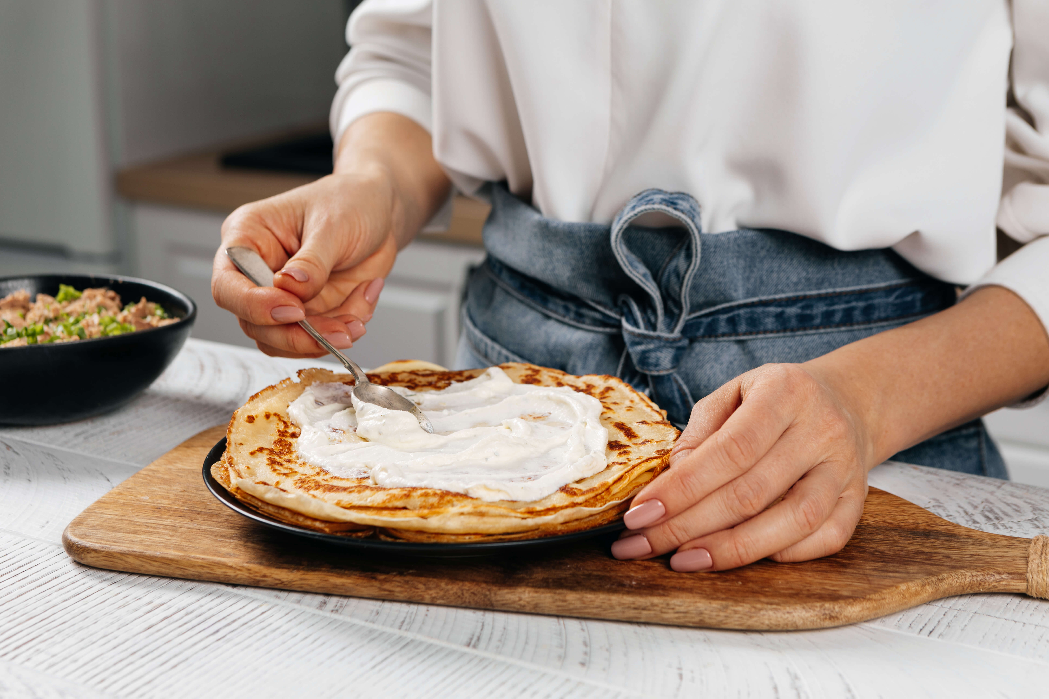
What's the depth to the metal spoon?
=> 71.4 cm.
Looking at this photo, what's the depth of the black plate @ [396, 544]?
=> 58.1 cm.
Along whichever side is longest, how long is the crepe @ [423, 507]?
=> 20.5 cm.
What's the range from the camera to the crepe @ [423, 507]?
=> 59.5 cm.
